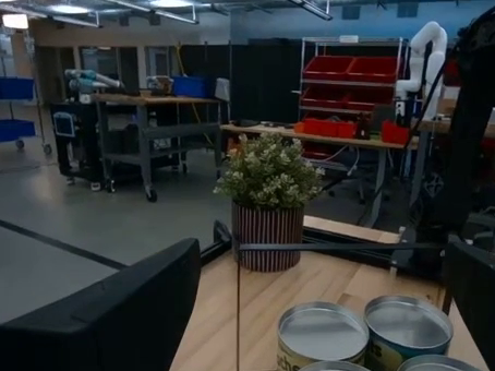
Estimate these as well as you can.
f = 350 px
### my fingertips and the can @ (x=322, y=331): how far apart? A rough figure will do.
Approx. 174 millimeters.

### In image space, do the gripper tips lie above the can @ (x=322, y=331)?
Yes.

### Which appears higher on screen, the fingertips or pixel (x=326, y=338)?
The fingertips.

